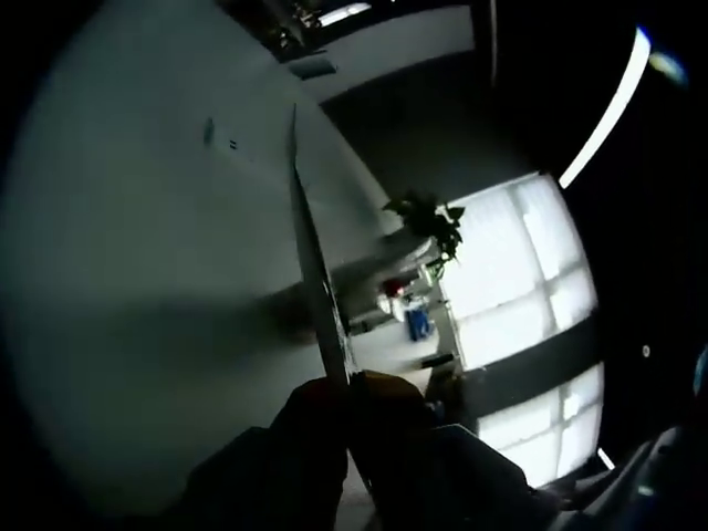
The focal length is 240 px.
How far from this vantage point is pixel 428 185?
2.40 meters

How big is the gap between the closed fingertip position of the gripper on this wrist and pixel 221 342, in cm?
12.3

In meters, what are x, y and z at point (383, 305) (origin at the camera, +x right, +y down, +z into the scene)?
(0.024, 0.039, 0.226)

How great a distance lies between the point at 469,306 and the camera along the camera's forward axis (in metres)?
2.23

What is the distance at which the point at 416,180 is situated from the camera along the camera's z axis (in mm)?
2448

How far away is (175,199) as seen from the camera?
160mm

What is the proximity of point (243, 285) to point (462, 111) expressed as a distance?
3195 mm

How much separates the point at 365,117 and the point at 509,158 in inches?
74.30

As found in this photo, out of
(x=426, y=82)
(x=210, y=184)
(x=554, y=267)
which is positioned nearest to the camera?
(x=210, y=184)

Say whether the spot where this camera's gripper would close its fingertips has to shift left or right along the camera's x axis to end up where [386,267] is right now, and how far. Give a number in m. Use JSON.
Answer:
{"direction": "right", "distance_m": 0.027}

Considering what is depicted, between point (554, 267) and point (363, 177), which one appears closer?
point (363, 177)

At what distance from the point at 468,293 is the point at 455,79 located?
2884 millimetres

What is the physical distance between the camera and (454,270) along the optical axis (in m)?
2.33

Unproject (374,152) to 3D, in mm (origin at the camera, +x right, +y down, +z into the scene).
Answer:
(194, -1373, 2614)

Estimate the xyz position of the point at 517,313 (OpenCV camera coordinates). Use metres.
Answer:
(1.666, 0.505, 2.023)

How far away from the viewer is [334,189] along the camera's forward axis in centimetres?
59.6

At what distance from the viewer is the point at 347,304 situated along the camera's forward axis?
0.21m

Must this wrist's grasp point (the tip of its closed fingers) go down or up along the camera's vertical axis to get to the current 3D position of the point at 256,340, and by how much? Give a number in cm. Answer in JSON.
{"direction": "down", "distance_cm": 2.2}

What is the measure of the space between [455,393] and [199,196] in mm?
2658

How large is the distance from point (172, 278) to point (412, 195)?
98.2 centimetres

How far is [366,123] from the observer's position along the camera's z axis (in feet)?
8.71

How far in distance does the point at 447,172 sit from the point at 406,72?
1448mm

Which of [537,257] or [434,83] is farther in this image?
[434,83]

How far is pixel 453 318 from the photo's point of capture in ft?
7.45

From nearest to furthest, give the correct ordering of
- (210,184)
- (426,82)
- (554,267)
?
(210,184), (554,267), (426,82)

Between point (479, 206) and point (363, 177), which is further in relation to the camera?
point (479, 206)

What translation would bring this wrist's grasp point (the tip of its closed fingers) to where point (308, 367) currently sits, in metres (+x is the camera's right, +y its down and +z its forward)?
(-0.059, 0.074, 0.137)
